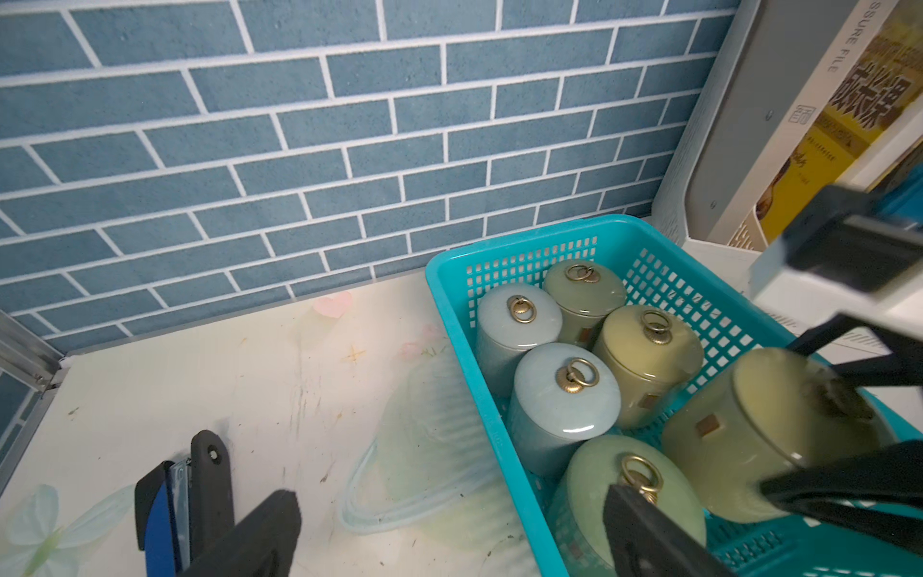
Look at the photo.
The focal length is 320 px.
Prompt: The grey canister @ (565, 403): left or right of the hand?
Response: right

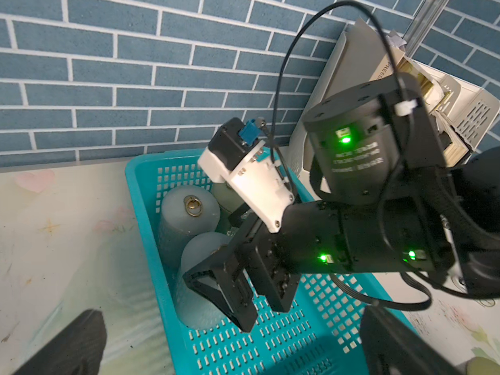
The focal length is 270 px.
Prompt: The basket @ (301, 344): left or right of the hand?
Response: right

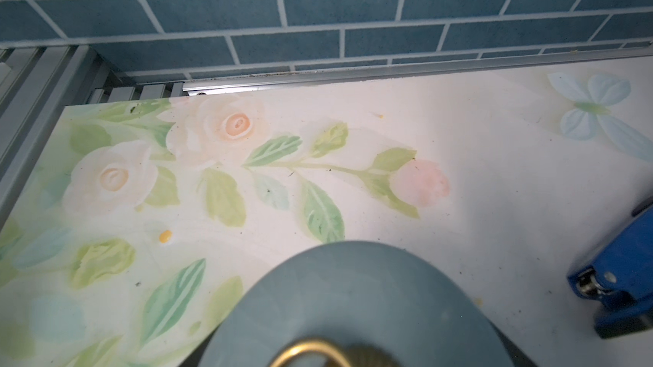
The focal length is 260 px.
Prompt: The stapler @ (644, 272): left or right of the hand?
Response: right

